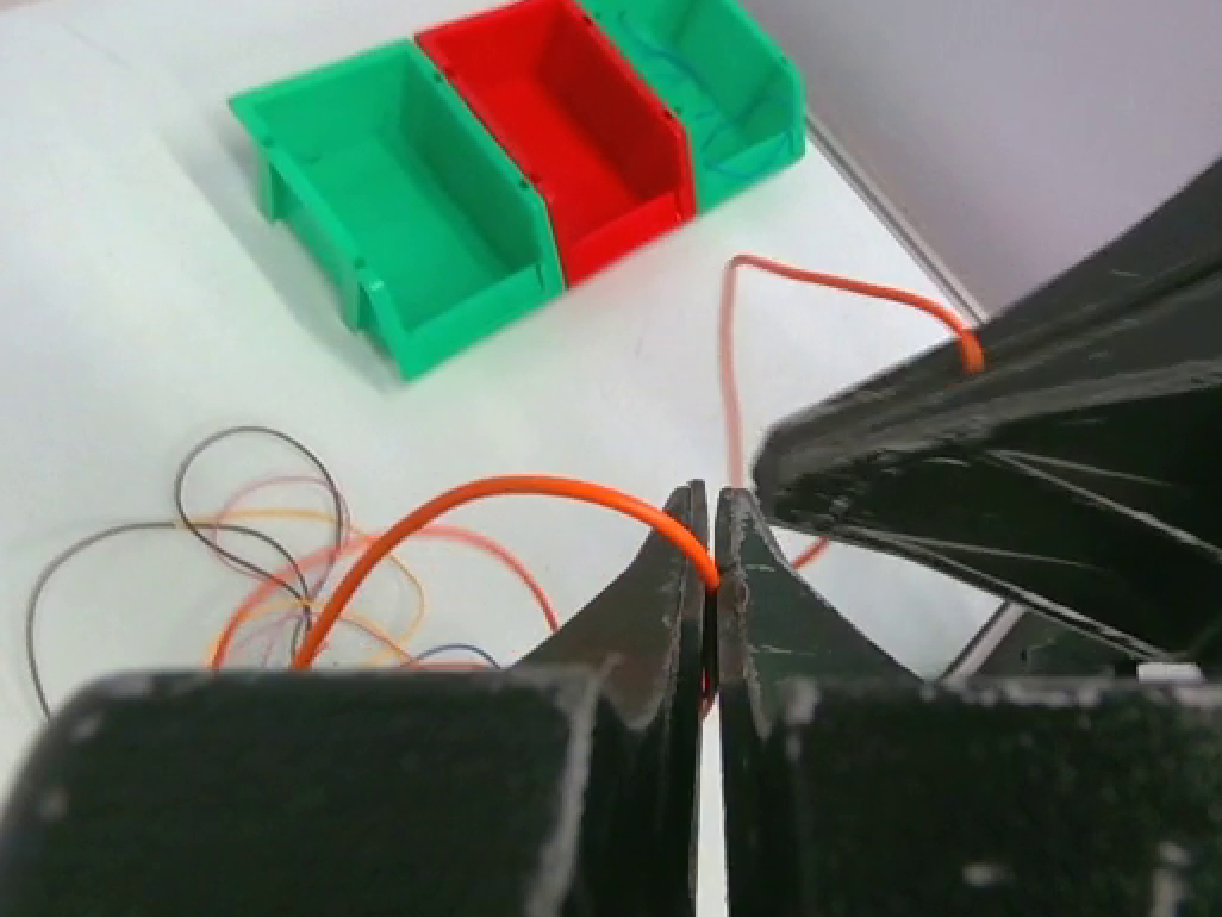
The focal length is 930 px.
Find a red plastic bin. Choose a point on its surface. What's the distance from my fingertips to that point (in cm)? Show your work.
Where the fingertips would meet: at (711, 501), depth: about 14.9 cm
Red plastic bin: at (532, 63), depth: about 68.0 cm
Ahead = object depth - fingertip depth = 68.0 - 14.9 = 53.1 cm
Right of the fingertips: about -13.8 cm
Down from the fingertips: about -25.8 cm
Straight-line distance = sqrt(ahead^2 + right^2 + down^2) = sqrt(53.1^2 + (-13.8)^2 + (-25.8)^2) = 60.6 cm
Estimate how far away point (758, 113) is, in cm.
73.1
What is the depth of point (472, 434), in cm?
57.4
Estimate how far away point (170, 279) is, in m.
0.55
